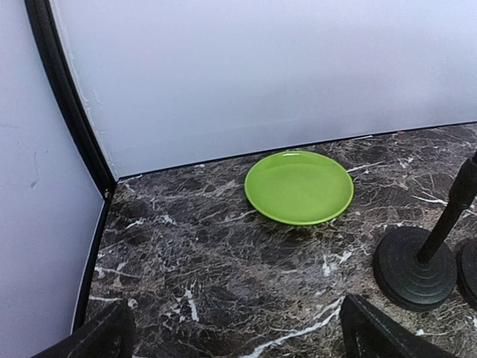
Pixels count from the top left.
In this wrist-cam shot, is the flat green plate at (299, 186) on the left or the right side of the fingers? -> Right.
How much farther forward along the approach axis is the flat green plate at (299, 186) than the fingertips? -> Approximately 25.6 cm.
